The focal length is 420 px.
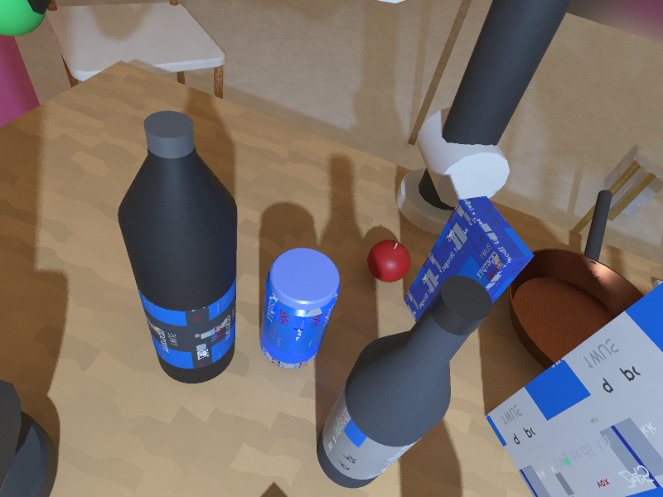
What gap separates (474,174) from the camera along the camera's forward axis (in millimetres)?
617

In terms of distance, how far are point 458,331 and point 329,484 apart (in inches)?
11.39

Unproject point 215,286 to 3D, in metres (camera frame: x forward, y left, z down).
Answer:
(0.351, 0.098, 0.032)

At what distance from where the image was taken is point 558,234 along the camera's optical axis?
764mm

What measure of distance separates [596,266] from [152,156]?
0.67 m

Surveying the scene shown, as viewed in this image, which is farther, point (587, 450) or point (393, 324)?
point (393, 324)

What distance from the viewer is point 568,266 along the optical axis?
676 mm

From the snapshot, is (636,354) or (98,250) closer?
(636,354)

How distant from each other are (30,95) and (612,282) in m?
1.61

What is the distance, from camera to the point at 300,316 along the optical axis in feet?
1.35

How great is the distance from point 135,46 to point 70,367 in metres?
1.12

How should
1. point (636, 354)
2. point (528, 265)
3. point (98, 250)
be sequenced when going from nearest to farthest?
point (636, 354)
point (98, 250)
point (528, 265)

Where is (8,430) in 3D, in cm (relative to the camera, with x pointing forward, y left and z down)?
(32.6, 25.2, 14.2)

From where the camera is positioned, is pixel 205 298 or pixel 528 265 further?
pixel 528 265

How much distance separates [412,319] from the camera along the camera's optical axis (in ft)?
1.92

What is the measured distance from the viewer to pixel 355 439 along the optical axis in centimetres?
33.9

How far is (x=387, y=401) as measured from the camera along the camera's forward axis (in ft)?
0.95

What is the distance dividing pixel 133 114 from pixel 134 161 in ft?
0.44

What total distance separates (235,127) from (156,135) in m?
0.56

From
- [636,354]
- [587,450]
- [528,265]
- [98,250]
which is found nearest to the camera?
[636,354]

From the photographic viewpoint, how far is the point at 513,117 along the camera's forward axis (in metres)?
2.38

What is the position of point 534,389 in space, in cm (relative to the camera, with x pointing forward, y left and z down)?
(43.1, -20.9, 14.6)

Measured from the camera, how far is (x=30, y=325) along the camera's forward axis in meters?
0.48
